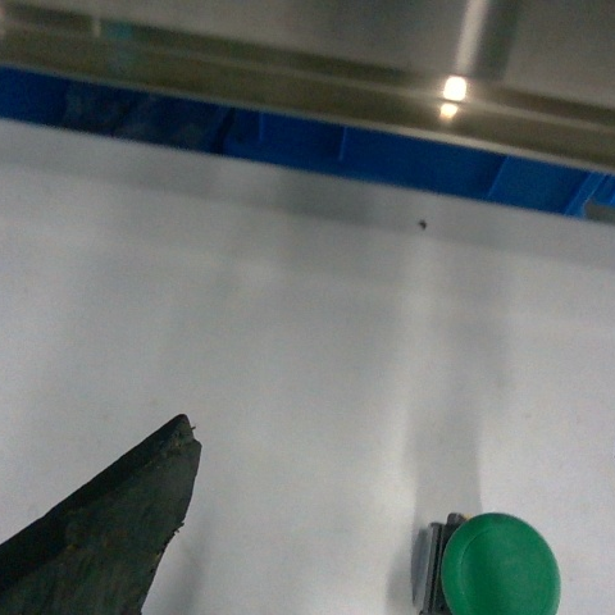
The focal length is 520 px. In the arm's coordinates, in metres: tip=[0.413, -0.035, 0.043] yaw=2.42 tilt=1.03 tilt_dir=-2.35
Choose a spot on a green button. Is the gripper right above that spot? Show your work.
Green button: pixel (501, 566)
Spot straight below the gripper: (356, 525)
Offset right in the image ≈ 0.041 m
Offset up in the image ≈ -0.020 m
Image right, in the arm's axes = (cos(yaw), sin(yaw)) = (cos(2.42), sin(2.42)) = (-0.751, 0.661)
Image up, in the arm's axes = (-sin(yaw), cos(yaw)) = (-0.661, -0.751)
Move = offset right · image right + offset up · image up = 0.041 · (-0.751, 0.661) + (-0.020) · (-0.661, -0.751) = (-0.018, 0.042) m
Goal = tip + move = (0.413, -0.035) + (-0.018, 0.042) = (0.395, 0.007) m
Distance to move = √((-0.018)² + 0.042²) = 0.046 m
Lined up (within 0.02 m)? 0.046 ≥ 0.02, so no
